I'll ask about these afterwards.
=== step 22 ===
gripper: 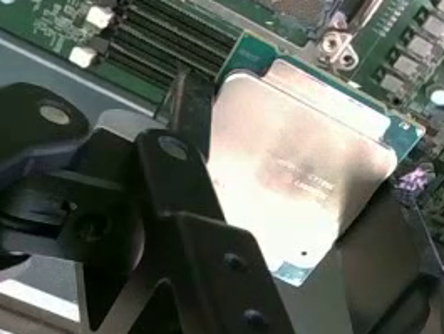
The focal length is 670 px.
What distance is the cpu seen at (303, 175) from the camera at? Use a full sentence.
The scene depth at the cpu seen at (303, 175) is 14.8 cm.

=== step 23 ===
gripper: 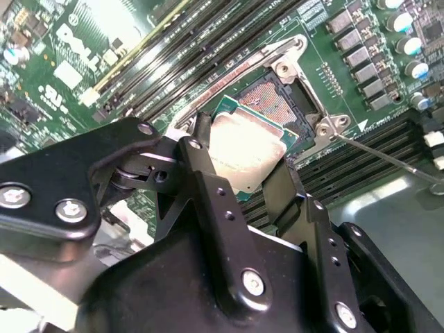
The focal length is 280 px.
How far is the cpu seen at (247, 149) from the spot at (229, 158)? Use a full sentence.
The Euclidean distance from the cpu seen at (247, 149) to the spot at (229, 158) measures 1.1 cm.

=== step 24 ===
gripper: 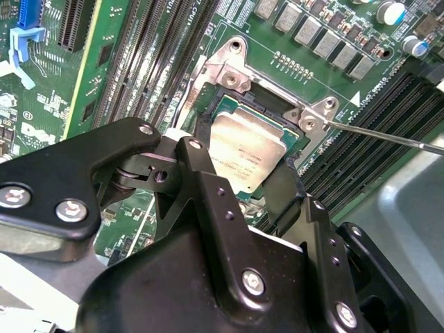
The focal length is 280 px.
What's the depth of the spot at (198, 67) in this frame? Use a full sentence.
Seen from the camera, the spot at (198, 67) lies at a depth of 13.2 cm.

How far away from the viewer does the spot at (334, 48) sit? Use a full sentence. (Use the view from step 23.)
From the lens, the spot at (334, 48) is about 14.6 cm away.

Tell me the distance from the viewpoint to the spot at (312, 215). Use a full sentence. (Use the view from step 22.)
From the lens, the spot at (312, 215) is about 15.4 cm away.

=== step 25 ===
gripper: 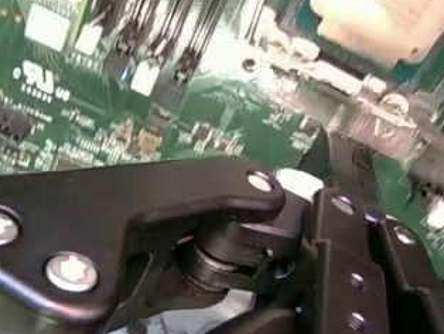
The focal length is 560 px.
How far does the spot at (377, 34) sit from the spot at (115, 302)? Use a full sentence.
distance from the spot at (115, 302) to the spot at (377, 34) is roughly 13.6 cm

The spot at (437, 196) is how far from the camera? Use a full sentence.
The range from the camera to the spot at (437, 196) is 19.9 cm.

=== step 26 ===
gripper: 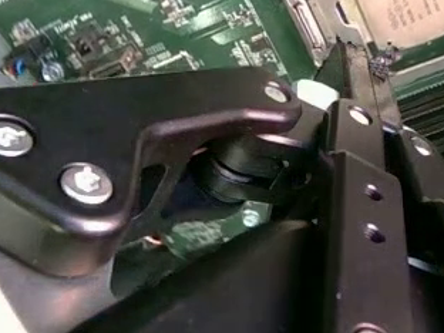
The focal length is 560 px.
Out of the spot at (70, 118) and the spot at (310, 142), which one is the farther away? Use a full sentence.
Of the spot at (70, 118) and the spot at (310, 142), the one farther from the camera is the spot at (310, 142).

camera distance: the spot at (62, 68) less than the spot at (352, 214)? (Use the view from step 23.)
yes

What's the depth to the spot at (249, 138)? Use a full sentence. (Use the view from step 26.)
The spot at (249, 138) lies at roughly 10.6 cm from the camera.

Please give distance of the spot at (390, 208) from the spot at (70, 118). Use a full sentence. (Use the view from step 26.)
The segment joining the spot at (390, 208) and the spot at (70, 118) has a length of 5.1 cm.

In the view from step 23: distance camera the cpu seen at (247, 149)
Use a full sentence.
From the lens, the cpu seen at (247, 149) is about 14.4 cm away.

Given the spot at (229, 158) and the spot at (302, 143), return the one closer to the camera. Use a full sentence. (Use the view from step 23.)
Between the spot at (229, 158) and the spot at (302, 143), the one more in the foreground is the spot at (229, 158).

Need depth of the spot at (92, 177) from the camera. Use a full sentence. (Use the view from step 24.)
The camera sees the spot at (92, 177) at a depth of 7.4 cm.

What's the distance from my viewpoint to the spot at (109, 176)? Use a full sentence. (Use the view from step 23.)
Measured from the camera, the spot at (109, 176) is 9.0 cm away.

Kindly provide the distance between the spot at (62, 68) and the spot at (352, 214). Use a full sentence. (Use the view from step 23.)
A string stretched from the spot at (62, 68) to the spot at (352, 214) would measure 21.4 cm.

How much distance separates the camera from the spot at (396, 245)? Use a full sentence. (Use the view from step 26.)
Seen from the camera, the spot at (396, 245) lies at a depth of 8.2 cm.

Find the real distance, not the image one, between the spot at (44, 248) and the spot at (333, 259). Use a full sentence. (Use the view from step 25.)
As the crow flies, the spot at (44, 248) to the spot at (333, 259) is 4.5 cm.

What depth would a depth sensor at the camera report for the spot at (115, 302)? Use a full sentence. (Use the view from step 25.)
From where the picture was taken, the spot at (115, 302) is about 7.3 cm away.

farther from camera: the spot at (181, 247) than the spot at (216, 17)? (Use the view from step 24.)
no

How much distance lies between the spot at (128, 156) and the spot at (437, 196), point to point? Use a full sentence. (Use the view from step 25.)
The straight-line distance between the spot at (128, 156) and the spot at (437, 196) is 11.9 cm.

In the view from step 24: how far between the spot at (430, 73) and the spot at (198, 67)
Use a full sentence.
The direct distance between the spot at (430, 73) and the spot at (198, 67) works out to 10.0 cm.

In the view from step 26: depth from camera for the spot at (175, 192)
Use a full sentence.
The distance between the lens and the spot at (175, 192) is 10.7 cm.

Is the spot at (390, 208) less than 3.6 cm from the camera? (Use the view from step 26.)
no

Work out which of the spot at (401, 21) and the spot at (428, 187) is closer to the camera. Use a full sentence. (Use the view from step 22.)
Of the spot at (401, 21) and the spot at (428, 187), the shallower in depth is the spot at (401, 21).

